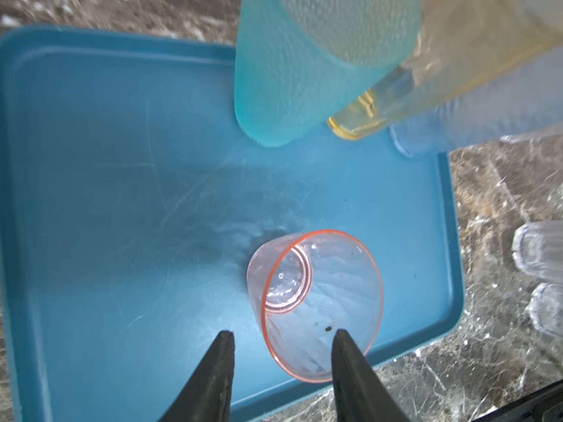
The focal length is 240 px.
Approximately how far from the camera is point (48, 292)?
148mm

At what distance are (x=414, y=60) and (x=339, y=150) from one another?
0.105m

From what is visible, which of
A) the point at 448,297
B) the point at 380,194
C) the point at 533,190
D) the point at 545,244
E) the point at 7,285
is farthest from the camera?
the point at 533,190

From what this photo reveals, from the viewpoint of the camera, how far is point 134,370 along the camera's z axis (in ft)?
0.532

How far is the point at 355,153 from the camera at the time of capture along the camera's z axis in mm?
233

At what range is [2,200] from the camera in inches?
5.50

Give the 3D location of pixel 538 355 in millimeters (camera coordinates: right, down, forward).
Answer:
(363, 190, 332)

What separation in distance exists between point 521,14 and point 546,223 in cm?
37.7

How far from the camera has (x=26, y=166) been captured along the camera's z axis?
0.148 m

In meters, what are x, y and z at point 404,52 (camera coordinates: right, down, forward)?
(0.053, -0.064, 0.103)

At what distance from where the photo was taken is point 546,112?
0.146m

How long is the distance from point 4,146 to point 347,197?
245mm

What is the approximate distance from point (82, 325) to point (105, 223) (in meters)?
0.063

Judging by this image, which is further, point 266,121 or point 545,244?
point 545,244

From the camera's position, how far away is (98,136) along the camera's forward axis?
6.34 inches

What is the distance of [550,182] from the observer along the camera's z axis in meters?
0.366

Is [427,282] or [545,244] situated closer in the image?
[427,282]
